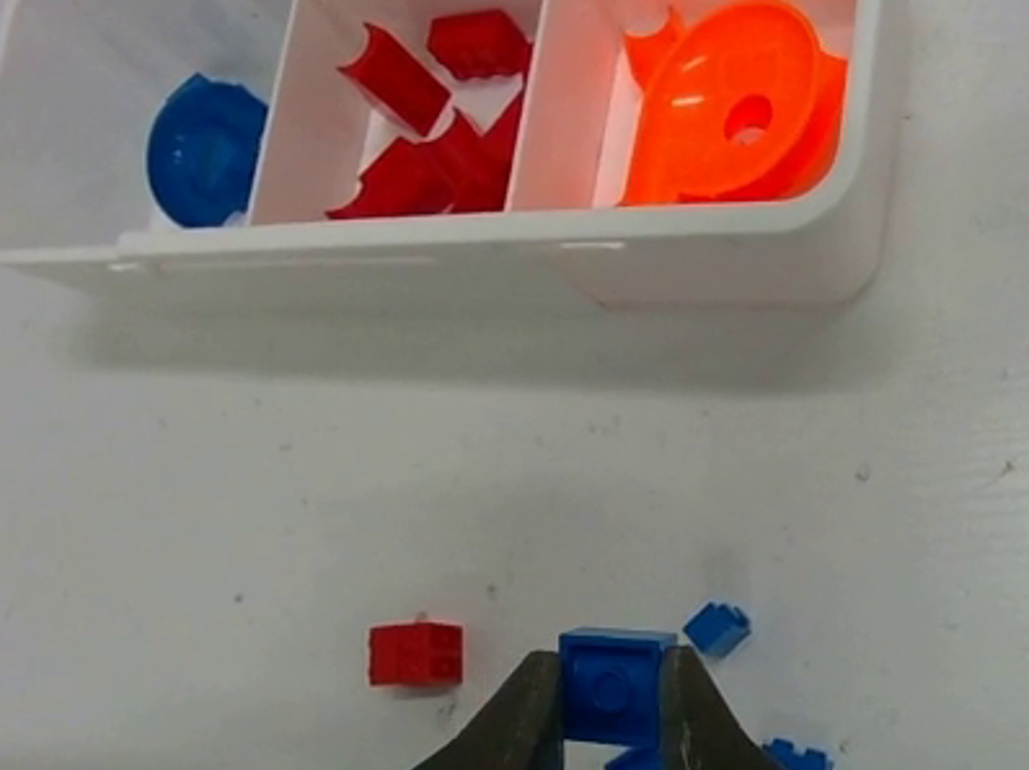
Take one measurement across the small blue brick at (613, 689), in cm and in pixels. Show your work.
Real size ~ 1.6 cm
Edges: (610, 742), (618, 631)
Size in pixels = sqrt((618 - 610)**2 + (742 - 631)**2) = 111 px
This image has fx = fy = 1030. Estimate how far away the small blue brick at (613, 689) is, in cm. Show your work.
Depth = focal length * real size / size in pixels = 1030 * 1.6 / 111 = 14.8 cm
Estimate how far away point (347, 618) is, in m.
0.299
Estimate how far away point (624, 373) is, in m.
0.273
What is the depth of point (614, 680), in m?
0.148
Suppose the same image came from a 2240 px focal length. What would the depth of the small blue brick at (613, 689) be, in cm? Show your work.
Depth = focal length * real size / size in pixels = 2240 * 1.6 / 111 = 32.3 cm
